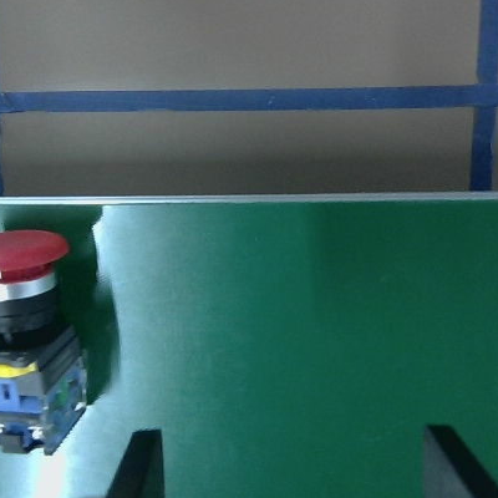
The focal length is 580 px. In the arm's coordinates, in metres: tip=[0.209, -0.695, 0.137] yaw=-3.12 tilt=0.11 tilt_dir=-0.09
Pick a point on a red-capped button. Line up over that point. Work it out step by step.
Red-capped button: pixel (19, 252)
Where the gripper would land: (297, 370)
Gap right in the image ≈ -0.099 m
Gap up in the image ≈ 0.051 m
Image right, in the arm's axes = (cos(yaw), sin(yaw)) = (cos(-3.12), sin(-3.12)) = (-1.000, -0.022)
Image up, in the arm's axes = (-sin(yaw), cos(yaw)) = (0.022, -1.000)
Move = gap right * image right + gap up * image up = -0.099 * (-1.000, -0.022) + 0.051 * (0.022, -1.000) = (0.100, -0.049) m
New position = tip + move = (0.209, -0.695) + (0.100, -0.049) = (0.309, -0.744) m
Distance to move = sqrt(0.100^2 + (-0.049)^2) = 0.111 m
Lined up to begin with (within 0.02 m)? 0.111 >= 0.02, so no
